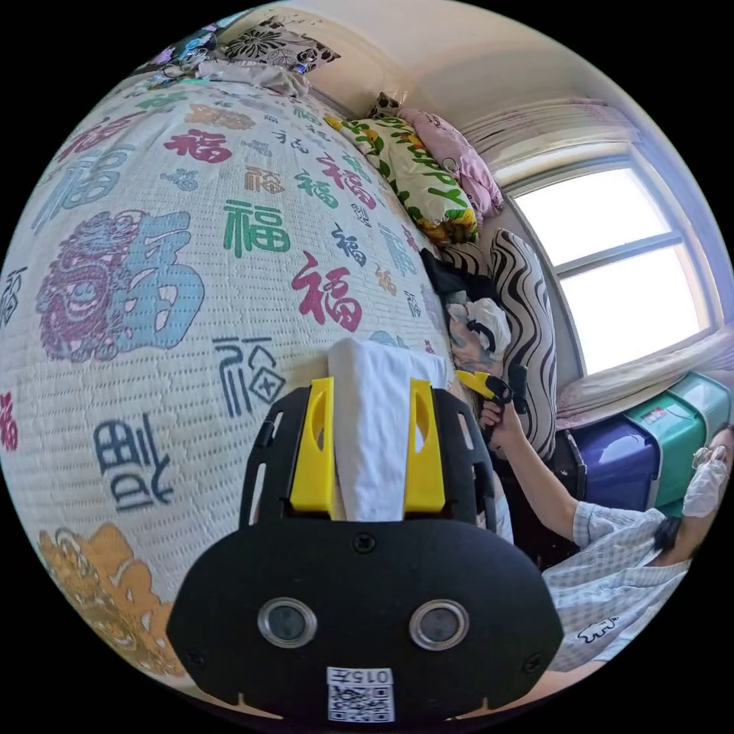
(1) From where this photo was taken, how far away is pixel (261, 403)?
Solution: approximately 18 cm
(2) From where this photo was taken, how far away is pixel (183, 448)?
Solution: approximately 12 cm
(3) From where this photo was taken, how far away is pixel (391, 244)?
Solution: approximately 49 cm
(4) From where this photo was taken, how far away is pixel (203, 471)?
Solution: approximately 12 cm
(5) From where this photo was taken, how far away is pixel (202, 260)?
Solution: approximately 16 cm
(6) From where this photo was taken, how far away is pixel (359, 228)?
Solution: approximately 39 cm
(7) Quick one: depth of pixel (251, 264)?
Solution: approximately 20 cm
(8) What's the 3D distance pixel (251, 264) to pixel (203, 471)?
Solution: approximately 21 cm
